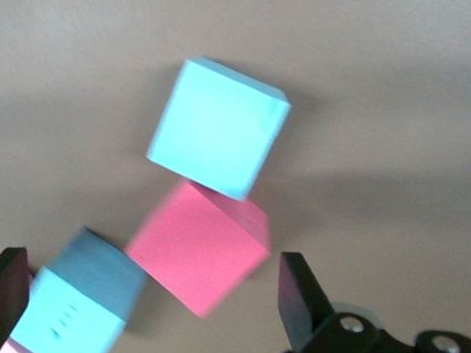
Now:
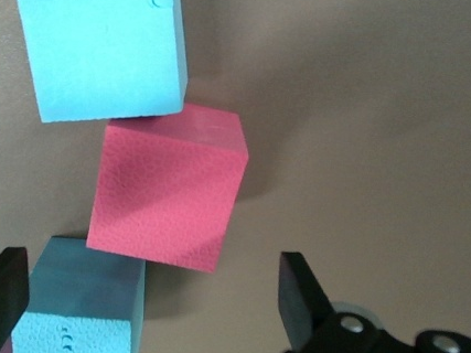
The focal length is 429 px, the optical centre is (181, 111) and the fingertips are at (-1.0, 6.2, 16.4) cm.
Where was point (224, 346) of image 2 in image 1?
out of view
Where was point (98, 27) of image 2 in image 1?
[221, 122]
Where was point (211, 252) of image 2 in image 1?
[207, 302]
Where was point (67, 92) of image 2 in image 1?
[177, 149]
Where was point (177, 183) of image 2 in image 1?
[209, 241]
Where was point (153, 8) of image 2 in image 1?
[262, 131]
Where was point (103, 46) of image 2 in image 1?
[217, 135]
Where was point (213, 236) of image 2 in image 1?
[214, 291]
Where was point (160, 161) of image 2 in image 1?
[206, 222]
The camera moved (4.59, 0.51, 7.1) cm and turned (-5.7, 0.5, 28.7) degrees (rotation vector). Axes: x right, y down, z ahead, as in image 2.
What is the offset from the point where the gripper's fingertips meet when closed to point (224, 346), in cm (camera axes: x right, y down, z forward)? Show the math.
Match in image 1: out of view, so can't triangulate
Depth by eye ≈ 28.1 cm
Right of the camera ≈ 2.9 cm
Down from the camera ≈ 15.6 cm
From the fingertips = (right, down, depth) - fingertips = (2.9, 15.6, 28.1) - (-1.0, 6.2, 16.4) = (3.9, 9.4, 11.7) cm
Between the fingers? no
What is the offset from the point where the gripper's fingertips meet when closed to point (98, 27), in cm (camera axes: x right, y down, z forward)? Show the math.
Match in image 1: (221, 122)
Lens distortion: small
Corrected for the turn = (221, 122) rotated by (5.7, -0.5, -28.7) degrees = (207, 61)
Disparity in x = 207 - 98 = 109 px
Pixels from centre = 207 - 181 = 26 px
Depth = (focal length · move right - pixels from centre · move ahead) / disparity = (429 · 4.59 - 26 · 7.1) / 109 = (1969.11 - 184.6) / 109 = 1784.51 / 109 = 16.4 cm
Right of the camera = (x - centre x) · depth / focal length = (98 - 181) · 16.4 / 429 = -3.2 cm
Down from the camera = (y - centre y) · depth / focal length = (27 - 111) · 16.4 / 429 = -3.2 cm
From the fingertips = (right, down, depth) - fingertips = (-3.2, -3.2, 16.4) - (-1.0, 6.2, 16.4) = (-2.2, -9.4, 0.0) cm
Between the fingers? no
